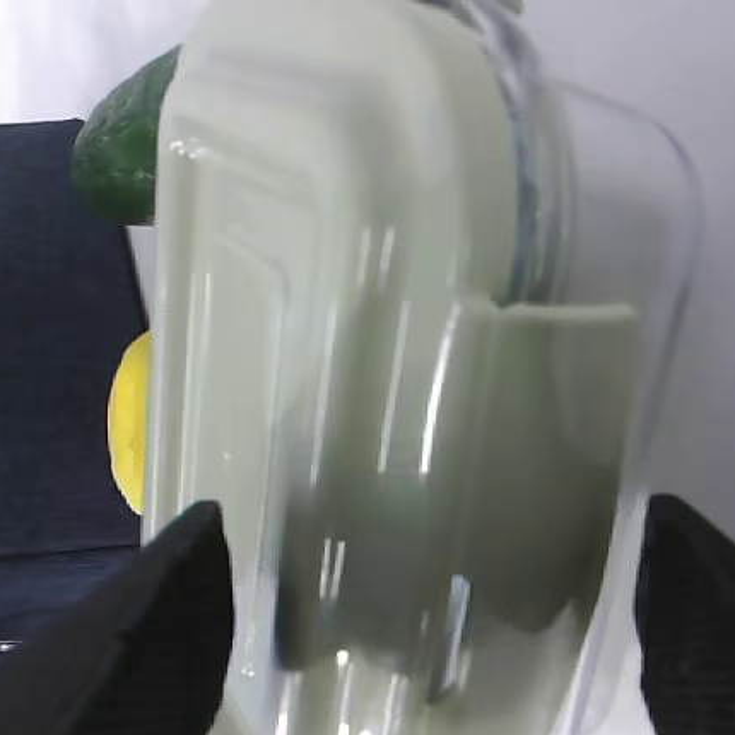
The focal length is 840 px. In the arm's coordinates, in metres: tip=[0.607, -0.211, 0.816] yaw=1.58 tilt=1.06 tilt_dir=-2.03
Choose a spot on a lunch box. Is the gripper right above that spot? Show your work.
Lunch box: pixel (400, 393)
Going straight down, the gripper lands at: (428, 554)
Offset right in the picture ≈ 0.020 m (measured parallel to the ground, though from here the point appears left of the landing spot)
Offset up in the picture ≈ 0.024 m
Picture right, in the arm's axes = (cos(yaw), sin(yaw)) = (cos(1.58), sin(1.58)) = (-0.009, 1.000)
Picture up, in the arm's axes = (-sin(yaw), cos(yaw)) = (-1.000, -0.009)
Move = offset right × picture right + offset up × picture up = 0.020 × (-0.009, 1.000) + 0.024 × (-1.000, -0.009) = (-0.024, 0.020) m
Target = tip + move = (0.607, -0.211) + (-0.024, 0.020) = (0.583, -0.191) m
Distance to move = √((-0.024)² + 0.020²) = 0.031 m
Lined up (within 0.02 m)? 0.031 ≥ 0.02, so no
